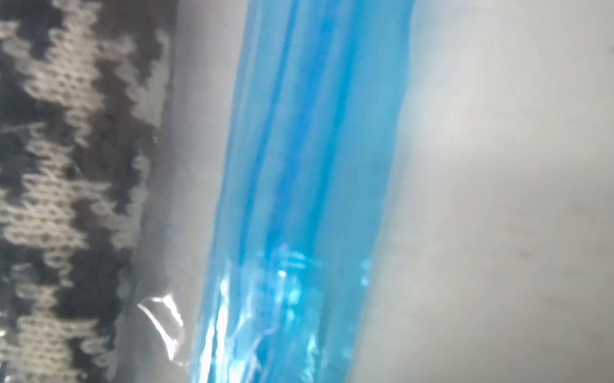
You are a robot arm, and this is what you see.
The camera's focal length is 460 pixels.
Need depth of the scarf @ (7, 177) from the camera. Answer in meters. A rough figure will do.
0.08 meters.

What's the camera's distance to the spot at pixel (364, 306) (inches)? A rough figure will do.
3 inches.

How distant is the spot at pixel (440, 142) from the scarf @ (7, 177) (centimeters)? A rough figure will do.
7 centimeters.

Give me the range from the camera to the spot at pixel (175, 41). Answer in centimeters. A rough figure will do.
9 centimeters.

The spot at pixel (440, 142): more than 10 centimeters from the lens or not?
No.

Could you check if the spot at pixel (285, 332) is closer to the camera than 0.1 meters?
Yes.

